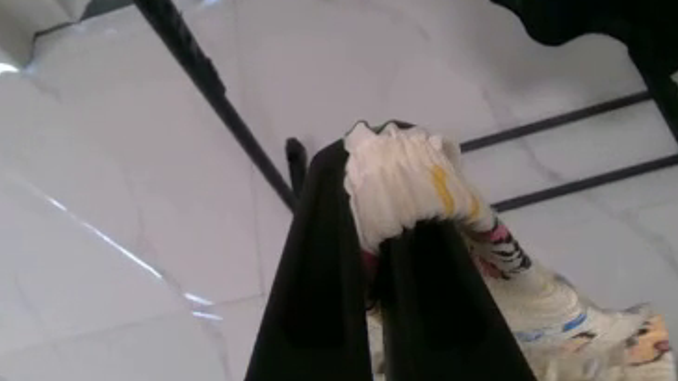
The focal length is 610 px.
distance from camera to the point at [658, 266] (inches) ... 40.0
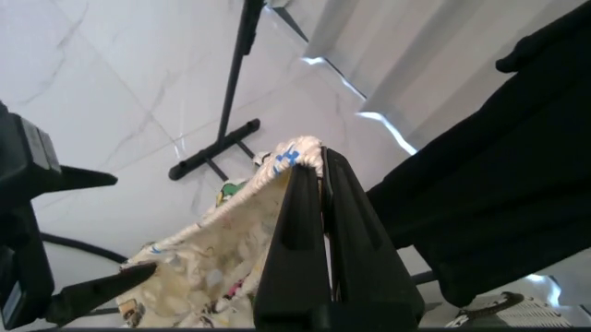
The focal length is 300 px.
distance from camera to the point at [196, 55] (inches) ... 50.4
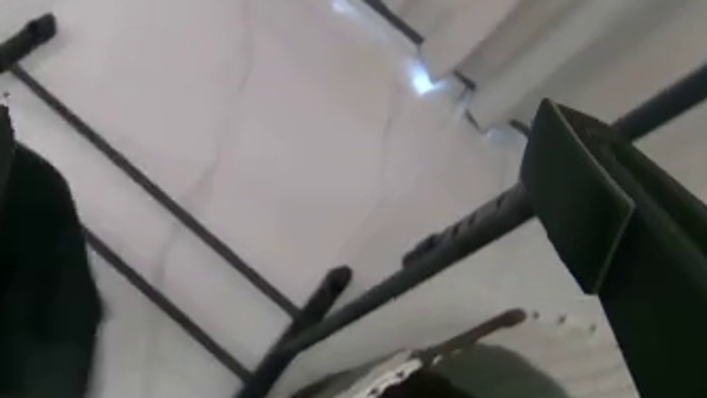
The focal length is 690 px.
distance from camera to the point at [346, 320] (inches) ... 36.3
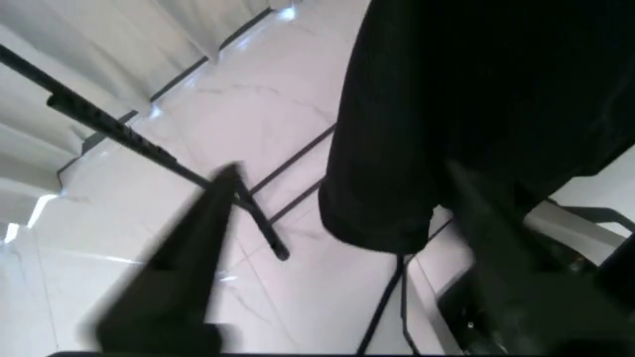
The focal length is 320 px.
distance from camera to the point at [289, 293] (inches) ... 40.1
